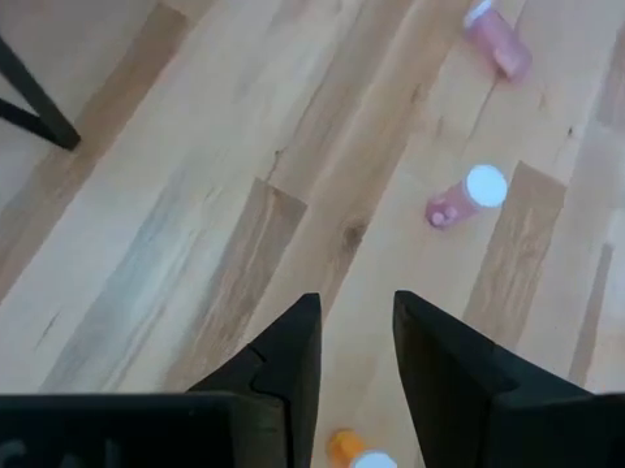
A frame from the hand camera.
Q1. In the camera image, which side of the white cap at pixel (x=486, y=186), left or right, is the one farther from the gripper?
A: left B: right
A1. B

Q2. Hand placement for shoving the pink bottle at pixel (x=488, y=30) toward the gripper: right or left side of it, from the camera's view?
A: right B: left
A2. A

